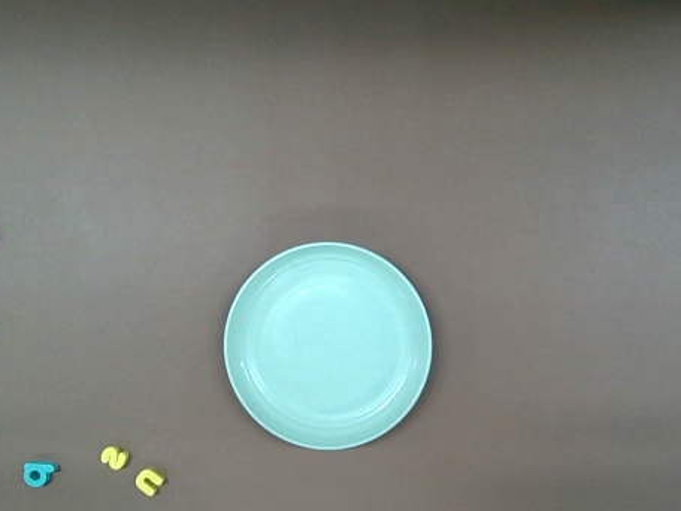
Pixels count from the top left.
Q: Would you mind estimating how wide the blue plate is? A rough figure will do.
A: 20cm
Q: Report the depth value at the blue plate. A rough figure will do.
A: 57cm
